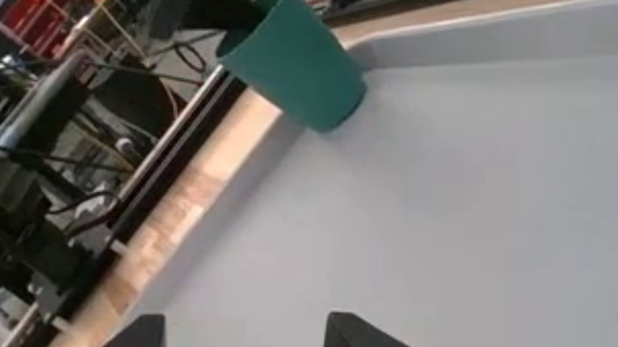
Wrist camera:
Which is farther from the spot the photo was taken from, pixel (437,90) or pixel (504,315)?
Answer:
pixel (437,90)
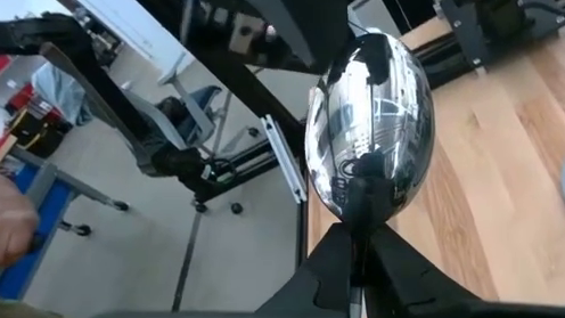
Which is farther from the spot the photo was taken from, pixel (383,270) or pixel (374,188)?
Answer:
pixel (374,188)
